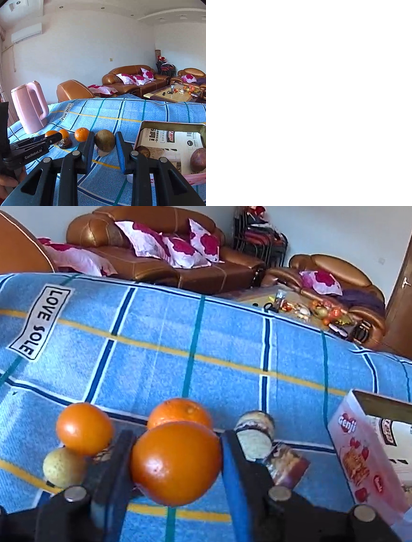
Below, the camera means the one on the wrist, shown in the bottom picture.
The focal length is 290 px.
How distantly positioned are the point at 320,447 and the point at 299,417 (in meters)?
0.037

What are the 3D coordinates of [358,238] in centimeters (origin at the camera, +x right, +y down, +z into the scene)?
(217.5, -184.7, 332.0)

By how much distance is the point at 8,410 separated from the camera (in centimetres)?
17.7

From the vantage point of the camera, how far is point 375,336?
9.066 ft

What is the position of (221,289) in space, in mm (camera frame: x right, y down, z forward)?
(148, -776, 2612)

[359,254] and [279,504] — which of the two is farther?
[359,254]

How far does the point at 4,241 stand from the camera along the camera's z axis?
722mm

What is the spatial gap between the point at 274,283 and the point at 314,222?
1.448m

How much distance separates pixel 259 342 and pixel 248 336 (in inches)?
0.51

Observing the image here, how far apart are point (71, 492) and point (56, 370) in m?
0.180

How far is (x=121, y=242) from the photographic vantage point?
200.5cm

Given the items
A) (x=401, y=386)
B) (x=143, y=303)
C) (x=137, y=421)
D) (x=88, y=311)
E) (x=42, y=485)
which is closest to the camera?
(x=42, y=485)

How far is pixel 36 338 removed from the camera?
243mm

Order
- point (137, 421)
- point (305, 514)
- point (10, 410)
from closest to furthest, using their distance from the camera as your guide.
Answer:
point (305, 514), point (10, 410), point (137, 421)

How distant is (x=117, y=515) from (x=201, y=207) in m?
3.790

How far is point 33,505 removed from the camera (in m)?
0.134

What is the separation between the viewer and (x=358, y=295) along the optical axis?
9.991 ft

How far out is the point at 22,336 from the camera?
238 mm

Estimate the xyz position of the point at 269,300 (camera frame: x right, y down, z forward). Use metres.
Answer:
(0.418, -0.467, 1.801)

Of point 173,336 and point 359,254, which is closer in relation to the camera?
point 173,336

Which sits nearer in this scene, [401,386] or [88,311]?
[88,311]

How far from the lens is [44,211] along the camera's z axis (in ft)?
5.646

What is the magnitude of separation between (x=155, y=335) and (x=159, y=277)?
5.713 feet
